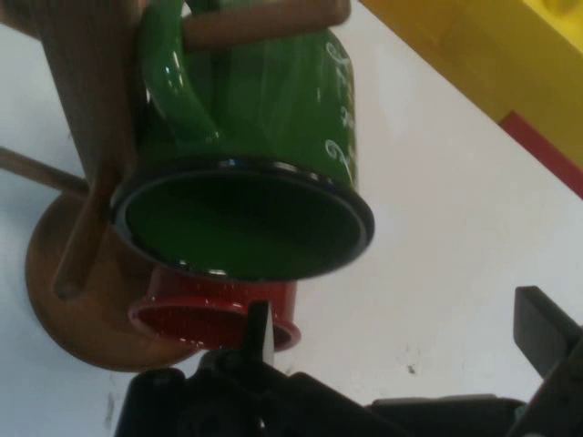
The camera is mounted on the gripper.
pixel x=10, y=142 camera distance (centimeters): 40.9
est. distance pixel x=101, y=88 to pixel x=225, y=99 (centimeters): 3.6
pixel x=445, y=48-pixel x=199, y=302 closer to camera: pixel x=199, y=302
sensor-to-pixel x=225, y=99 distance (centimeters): 17.1
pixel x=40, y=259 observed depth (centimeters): 37.7
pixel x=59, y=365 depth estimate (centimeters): 36.4
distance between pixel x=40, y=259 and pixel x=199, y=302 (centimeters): 16.8
